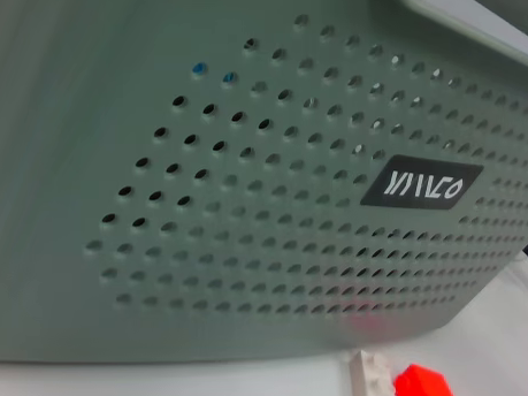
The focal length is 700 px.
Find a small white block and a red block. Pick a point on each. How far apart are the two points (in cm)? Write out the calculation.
Small white block: at (373, 391), depth: about 30.6 cm
Red block: at (425, 395), depth: about 31.8 cm
Gap in the image plane: about 2.7 cm
Depth gap = 31.8 - 30.6 = 1.2 cm
Straight-line distance = sqrt(gap in the image plane^2 + depth gap^2) = sqrt(2.7^2 + 1.2^2) = 3.0 cm
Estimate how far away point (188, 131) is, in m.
0.185
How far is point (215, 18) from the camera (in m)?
0.165
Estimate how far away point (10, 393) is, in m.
0.221
